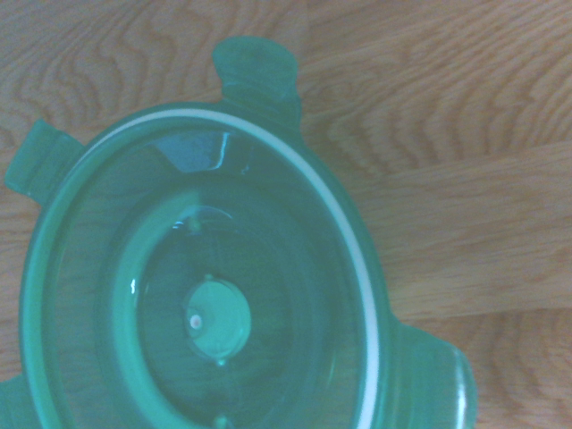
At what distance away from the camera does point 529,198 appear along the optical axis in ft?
0.582

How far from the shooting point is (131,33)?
0.257 meters

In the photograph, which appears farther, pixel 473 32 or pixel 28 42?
pixel 28 42

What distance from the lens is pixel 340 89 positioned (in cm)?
20.8

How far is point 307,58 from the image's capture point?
216 millimetres

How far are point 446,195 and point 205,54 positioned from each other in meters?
0.121

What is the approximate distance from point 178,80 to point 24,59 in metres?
0.103

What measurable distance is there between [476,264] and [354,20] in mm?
102

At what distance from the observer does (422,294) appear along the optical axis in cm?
18.9

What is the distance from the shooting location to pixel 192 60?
24.1 cm

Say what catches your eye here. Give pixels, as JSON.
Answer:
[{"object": "lid", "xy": [206, 296]}]

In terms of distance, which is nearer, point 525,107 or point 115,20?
point 525,107

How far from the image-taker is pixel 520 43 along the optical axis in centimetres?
18.3

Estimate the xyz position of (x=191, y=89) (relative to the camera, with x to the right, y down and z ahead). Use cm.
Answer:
(-4.2, -5.3, 24.0)

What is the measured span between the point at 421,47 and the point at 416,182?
0.049 metres

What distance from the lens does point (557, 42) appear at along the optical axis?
179 mm

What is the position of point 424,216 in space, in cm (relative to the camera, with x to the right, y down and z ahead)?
(4.9, 0.3, 19.1)
